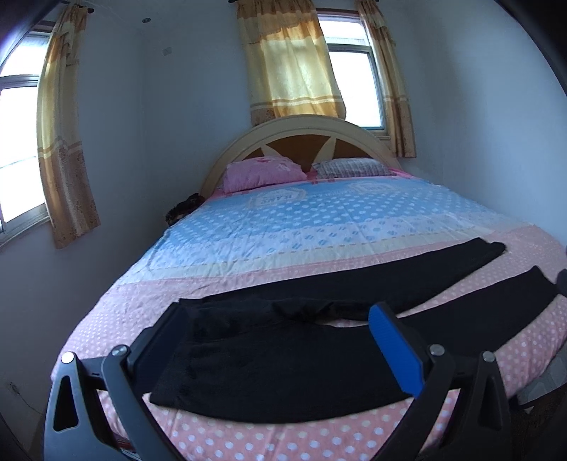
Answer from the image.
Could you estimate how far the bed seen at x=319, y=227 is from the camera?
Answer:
Around 0.72 meters.
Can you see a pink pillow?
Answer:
yes
